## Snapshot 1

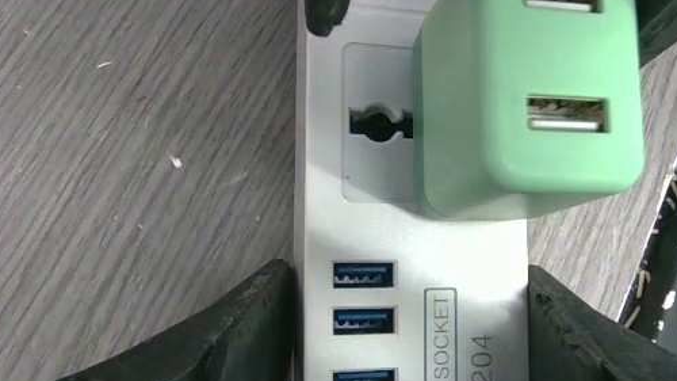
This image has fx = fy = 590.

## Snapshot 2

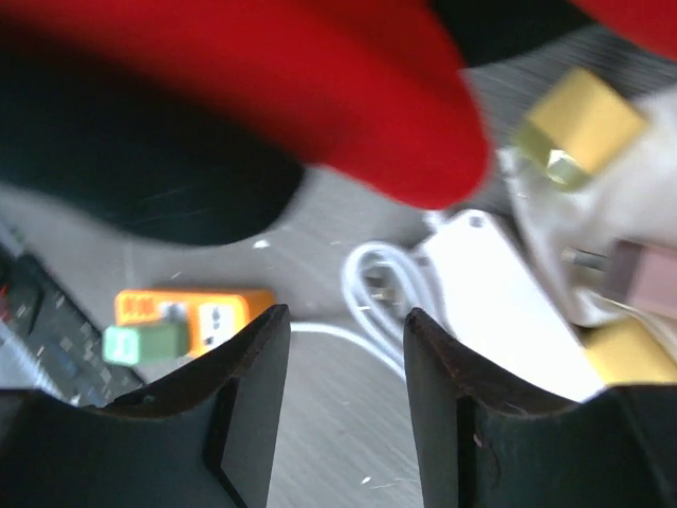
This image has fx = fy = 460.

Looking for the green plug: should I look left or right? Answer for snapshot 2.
left
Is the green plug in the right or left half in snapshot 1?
right
